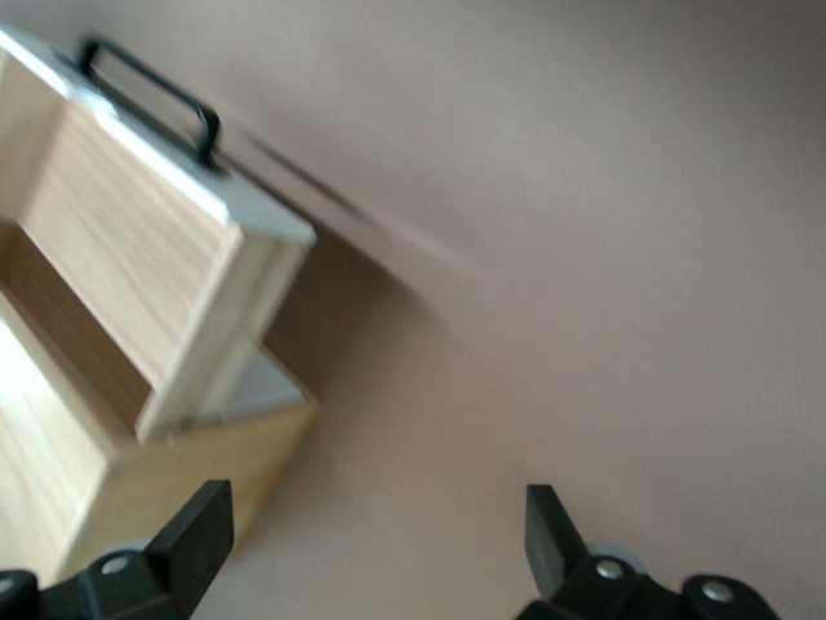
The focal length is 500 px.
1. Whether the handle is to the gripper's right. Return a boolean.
False
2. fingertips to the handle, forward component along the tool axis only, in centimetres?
26.3
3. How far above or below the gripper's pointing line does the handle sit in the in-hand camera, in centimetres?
up: 18.4
